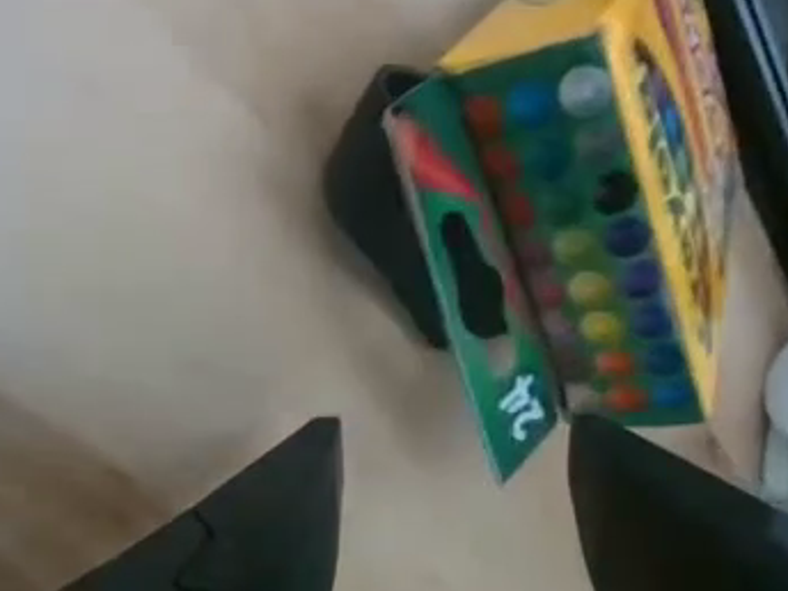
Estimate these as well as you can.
how far ahead of the gripper tips is the spot near (392, 221) along its axis
I need it in centimeters. No need to be exact. Digits only.
2
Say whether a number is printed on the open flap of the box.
Yes, there is.
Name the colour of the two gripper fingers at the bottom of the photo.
The gripper fingers are black.
Should the jaws be shifted right to match up with the spot near (392, 221)? Write 1 for yes and 0 for no.
0
Robot: what's my move to the yellow-orange crayon box near (589, 198) in my own frame, on all axes, in centimeters? No need to be exact. Digits only. Positive means right and down and forward.
(+2, -3, +2)
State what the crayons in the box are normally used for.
Drawing and colouring.
